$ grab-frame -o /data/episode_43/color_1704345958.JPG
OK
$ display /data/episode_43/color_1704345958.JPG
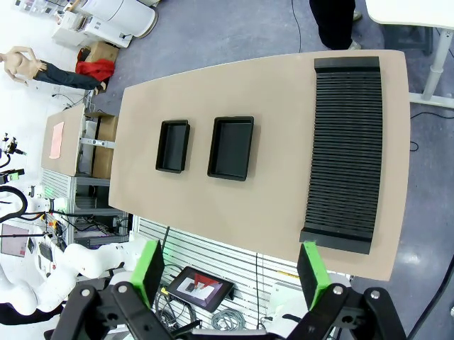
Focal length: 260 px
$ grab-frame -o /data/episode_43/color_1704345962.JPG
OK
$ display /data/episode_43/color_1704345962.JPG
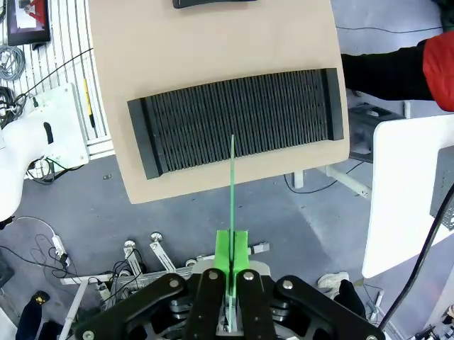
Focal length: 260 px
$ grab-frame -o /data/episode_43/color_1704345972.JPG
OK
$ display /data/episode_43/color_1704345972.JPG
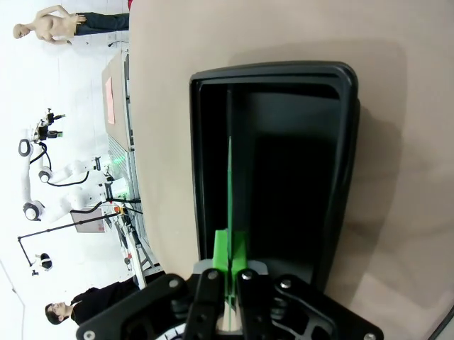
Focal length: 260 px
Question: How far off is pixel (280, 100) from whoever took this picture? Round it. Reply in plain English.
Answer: Estimated at 15 centimetres.

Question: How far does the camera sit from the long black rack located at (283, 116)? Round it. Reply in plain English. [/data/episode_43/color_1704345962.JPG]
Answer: I'd say 57 centimetres.

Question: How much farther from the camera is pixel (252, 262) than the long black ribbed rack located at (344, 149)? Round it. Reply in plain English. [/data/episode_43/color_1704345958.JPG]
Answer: Pixel (252, 262) is 28 centimetres farther back.

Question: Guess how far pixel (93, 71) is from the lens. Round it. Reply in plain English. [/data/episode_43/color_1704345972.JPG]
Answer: Depth: 245 centimetres.

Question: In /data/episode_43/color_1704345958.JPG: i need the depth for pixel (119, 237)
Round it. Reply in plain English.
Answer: Roughly 225 centimetres from the viewpoint.

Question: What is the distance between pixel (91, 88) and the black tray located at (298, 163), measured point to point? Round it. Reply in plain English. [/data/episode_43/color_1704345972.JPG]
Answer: Roughly 299 centimetres.

